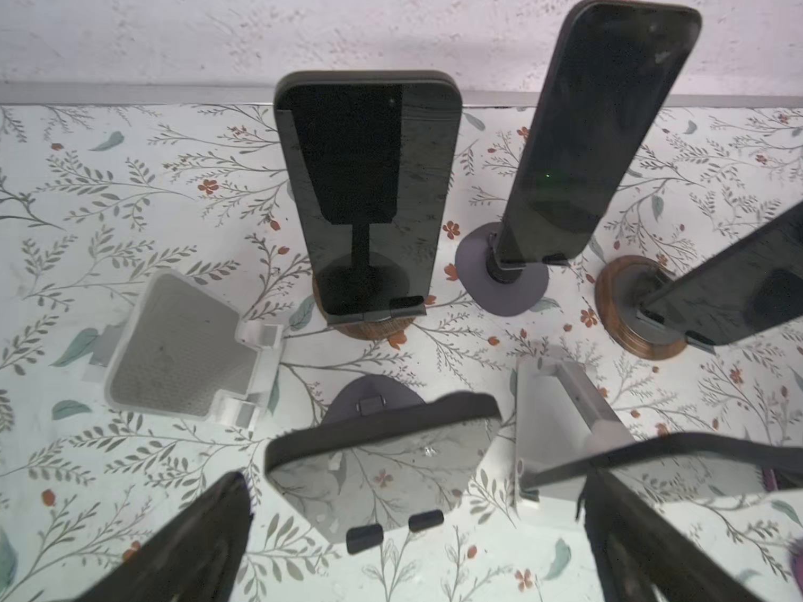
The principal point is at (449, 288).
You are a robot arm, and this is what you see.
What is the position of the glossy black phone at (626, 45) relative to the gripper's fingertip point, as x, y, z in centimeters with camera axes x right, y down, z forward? (9.8, -15.8, 7.3)
